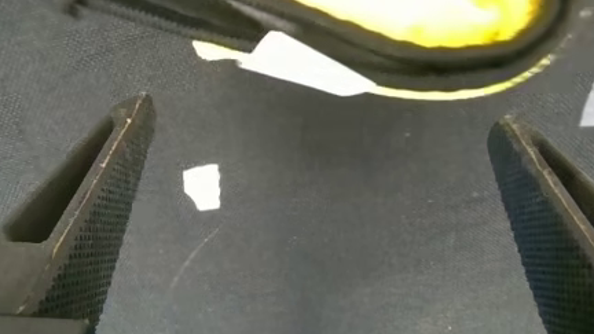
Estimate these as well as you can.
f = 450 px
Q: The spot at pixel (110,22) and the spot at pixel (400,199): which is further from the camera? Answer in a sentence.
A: Ranking the spot at pixel (110,22) and the spot at pixel (400,199) by depth, the farther comes out as the spot at pixel (400,199).
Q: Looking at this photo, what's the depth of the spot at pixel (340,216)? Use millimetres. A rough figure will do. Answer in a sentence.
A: As far as I can tell, the spot at pixel (340,216) is 241 millimeters from the camera.
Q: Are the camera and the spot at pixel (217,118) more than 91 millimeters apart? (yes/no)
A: Yes.
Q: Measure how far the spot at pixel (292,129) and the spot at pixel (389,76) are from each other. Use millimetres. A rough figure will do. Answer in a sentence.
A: Going straight from the spot at pixel (292,129) to the spot at pixel (389,76) covers 51 millimeters.
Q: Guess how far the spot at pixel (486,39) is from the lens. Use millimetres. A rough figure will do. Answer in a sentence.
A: The scene depth at the spot at pixel (486,39) is 196 millimeters.
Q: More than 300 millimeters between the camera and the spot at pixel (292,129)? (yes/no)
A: No.
